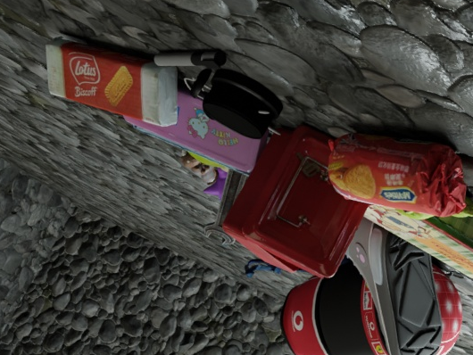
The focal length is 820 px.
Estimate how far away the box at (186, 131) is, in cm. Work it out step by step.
Endpoints: (126, 117), (251, 171)
Real span ≈ 18.2 cm
Span in the image = sqrt((251 - 126)^2 + (171 - 117)^2) = 136 px
Depth = focal length * real span / span in the image = 820 * 18.2 / 136 = 109.7 cm
